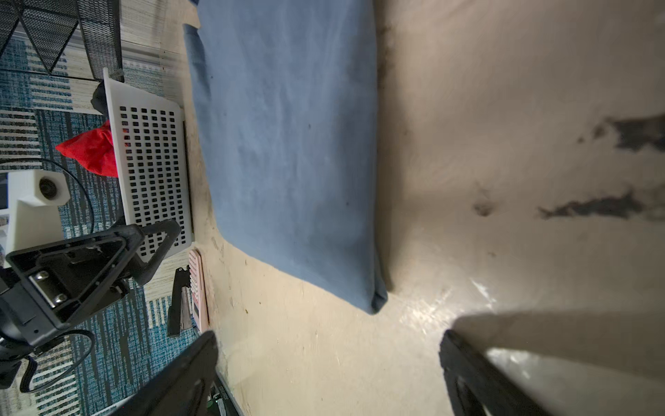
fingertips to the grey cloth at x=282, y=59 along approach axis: 8.6 centimeters
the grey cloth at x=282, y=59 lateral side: left
